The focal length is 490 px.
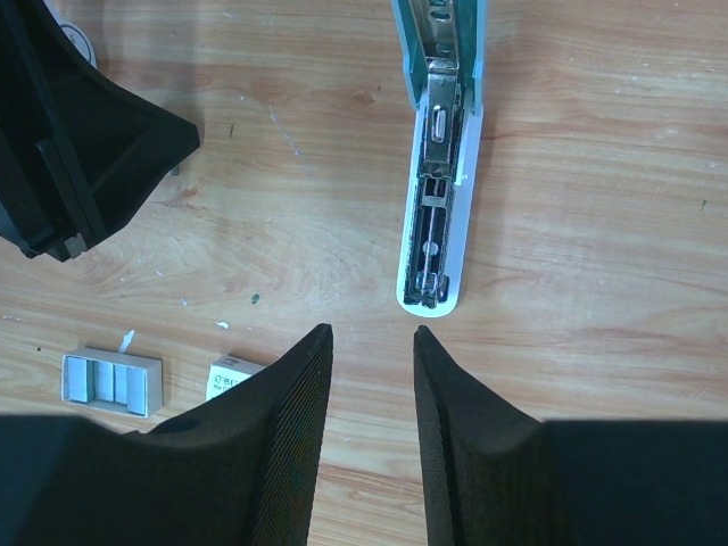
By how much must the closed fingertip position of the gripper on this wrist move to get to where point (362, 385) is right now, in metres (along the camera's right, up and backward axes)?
(-0.003, -0.040, -0.107)

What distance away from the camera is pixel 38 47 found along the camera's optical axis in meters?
0.161

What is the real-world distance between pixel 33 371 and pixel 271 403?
0.976ft

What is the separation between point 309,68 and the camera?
238 millimetres

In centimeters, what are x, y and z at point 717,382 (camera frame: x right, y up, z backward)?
(16.0, -5.0, -21.1)

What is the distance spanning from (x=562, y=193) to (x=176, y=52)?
205 millimetres

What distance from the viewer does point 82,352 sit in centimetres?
29.3

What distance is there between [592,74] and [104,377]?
30.0 centimetres

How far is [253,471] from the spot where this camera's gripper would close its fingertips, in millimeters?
86

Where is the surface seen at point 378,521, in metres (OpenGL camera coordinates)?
(0.008, -0.136, -0.267)

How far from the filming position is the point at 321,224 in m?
0.249

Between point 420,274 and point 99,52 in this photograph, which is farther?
point 99,52

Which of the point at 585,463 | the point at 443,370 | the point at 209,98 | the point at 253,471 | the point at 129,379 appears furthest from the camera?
the point at 129,379

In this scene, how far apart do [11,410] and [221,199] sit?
0.205 meters

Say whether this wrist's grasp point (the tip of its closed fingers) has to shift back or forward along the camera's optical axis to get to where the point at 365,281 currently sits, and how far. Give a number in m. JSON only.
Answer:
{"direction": "forward", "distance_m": 0.098}

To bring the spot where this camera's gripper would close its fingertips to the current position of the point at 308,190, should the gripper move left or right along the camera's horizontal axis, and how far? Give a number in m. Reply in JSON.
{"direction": "left", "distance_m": 0.030}

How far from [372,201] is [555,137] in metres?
0.089

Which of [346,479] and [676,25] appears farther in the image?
[346,479]

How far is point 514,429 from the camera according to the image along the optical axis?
0.227 ft

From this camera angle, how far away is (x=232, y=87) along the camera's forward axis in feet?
0.819

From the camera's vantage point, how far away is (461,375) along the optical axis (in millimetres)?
101

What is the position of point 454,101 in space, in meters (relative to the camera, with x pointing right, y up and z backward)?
(0.035, 0.065, -0.184)

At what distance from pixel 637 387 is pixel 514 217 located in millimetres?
98

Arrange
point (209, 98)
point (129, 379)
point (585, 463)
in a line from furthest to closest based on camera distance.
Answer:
1. point (129, 379)
2. point (209, 98)
3. point (585, 463)

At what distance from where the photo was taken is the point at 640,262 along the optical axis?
0.695 ft

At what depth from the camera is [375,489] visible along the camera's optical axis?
26.4 centimetres
